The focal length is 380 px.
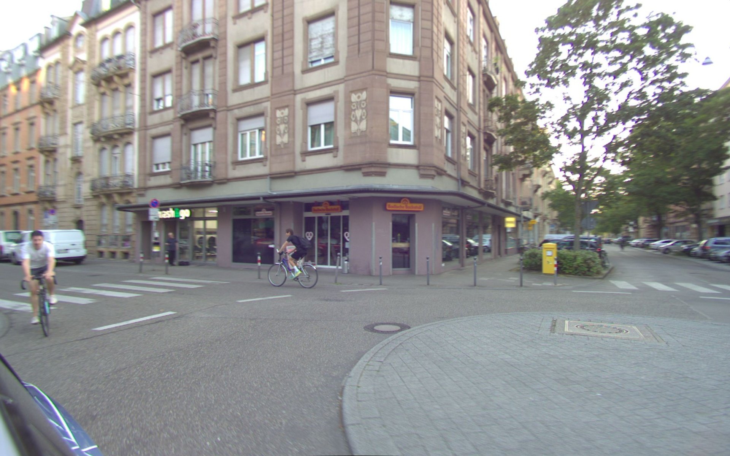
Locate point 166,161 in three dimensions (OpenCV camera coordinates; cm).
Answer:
(-1098, -362, 2162)

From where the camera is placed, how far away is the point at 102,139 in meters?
24.0

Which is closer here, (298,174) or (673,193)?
(298,174)

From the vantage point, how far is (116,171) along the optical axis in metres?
24.6

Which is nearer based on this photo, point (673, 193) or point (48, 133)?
point (48, 133)

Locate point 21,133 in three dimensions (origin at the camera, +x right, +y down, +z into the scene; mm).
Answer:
(-27699, -7435, 31150)

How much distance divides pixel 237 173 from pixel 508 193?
22.5 metres

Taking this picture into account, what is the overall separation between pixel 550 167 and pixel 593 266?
6076 mm

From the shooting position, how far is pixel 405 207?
14.6 metres

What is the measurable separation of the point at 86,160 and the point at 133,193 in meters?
5.99

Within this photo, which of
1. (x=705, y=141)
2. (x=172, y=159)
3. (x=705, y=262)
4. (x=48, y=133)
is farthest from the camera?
(x=705, y=141)

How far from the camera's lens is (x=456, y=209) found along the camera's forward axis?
18728 mm

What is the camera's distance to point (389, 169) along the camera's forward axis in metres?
14.8

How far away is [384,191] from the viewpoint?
1349 cm

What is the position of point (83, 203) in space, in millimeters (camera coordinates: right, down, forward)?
(-19152, -1594, 26344)

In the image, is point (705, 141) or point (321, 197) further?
point (705, 141)

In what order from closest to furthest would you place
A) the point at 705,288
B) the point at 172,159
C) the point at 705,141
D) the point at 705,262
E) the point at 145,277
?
1. the point at 705,288
2. the point at 145,277
3. the point at 172,159
4. the point at 705,262
5. the point at 705,141

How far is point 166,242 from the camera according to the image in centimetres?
1946

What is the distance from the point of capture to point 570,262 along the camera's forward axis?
614 inches

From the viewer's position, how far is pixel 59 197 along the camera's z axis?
27.2m

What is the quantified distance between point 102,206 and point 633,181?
148 ft

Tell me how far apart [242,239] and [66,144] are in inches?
739

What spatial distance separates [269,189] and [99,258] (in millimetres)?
15413
